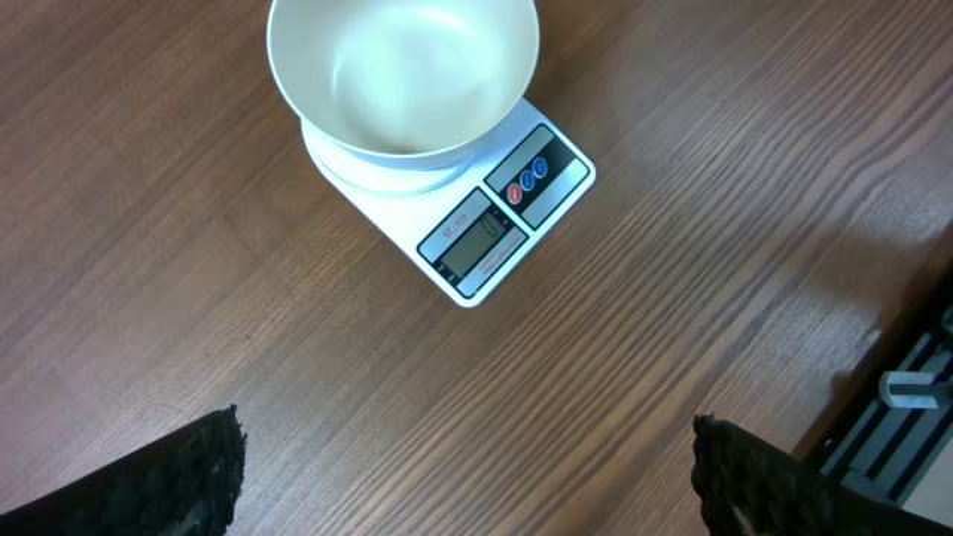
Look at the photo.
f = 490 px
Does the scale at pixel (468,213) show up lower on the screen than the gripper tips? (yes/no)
No.
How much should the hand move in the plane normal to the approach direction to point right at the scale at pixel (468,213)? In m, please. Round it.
0.01 to the left; 0.05 down
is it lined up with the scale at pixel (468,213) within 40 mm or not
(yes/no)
No.
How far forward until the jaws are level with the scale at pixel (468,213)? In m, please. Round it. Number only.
0.27
